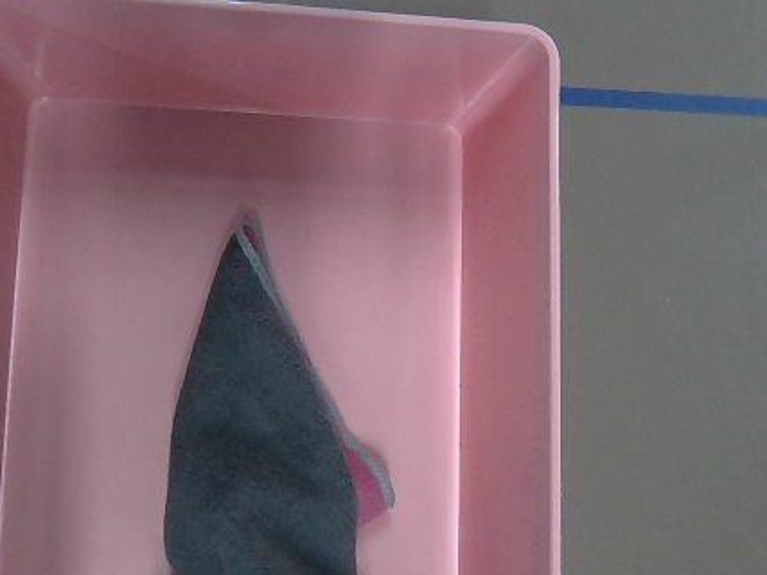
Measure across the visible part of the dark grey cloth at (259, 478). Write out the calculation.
Actual size ≈ 8.1 cm
Edge pixels: (168, 480), (348, 478)
Size in pixels = √((348 − 168)² + (480 − 478)²) = 180 px
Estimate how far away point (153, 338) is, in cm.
41.2
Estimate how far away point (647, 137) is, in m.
0.46
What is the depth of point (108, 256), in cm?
41.3
